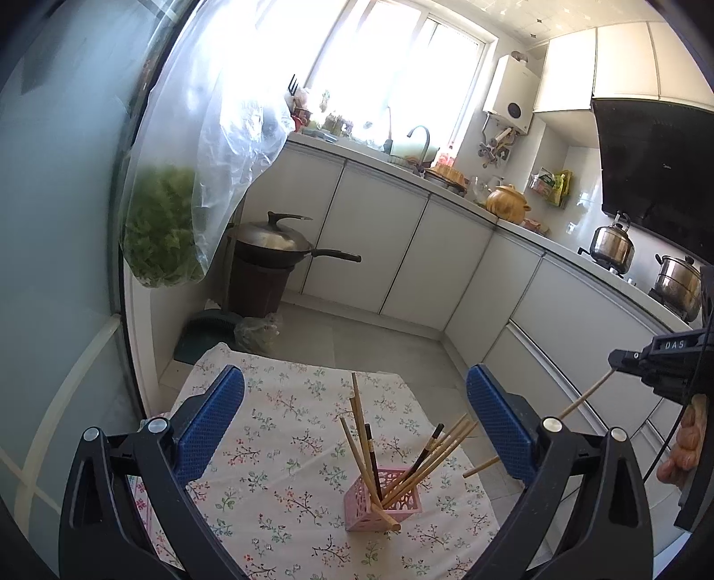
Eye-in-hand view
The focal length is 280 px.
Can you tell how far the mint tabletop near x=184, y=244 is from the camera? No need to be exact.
I don't see any mint tabletop in this image.

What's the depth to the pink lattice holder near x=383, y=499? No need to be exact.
31 centimeters

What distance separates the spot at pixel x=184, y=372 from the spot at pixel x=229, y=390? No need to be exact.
84 centimeters

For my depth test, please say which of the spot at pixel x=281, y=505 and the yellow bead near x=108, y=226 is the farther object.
I can't find the yellow bead in this picture.

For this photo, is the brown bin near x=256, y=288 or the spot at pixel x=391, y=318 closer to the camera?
the brown bin near x=256, y=288

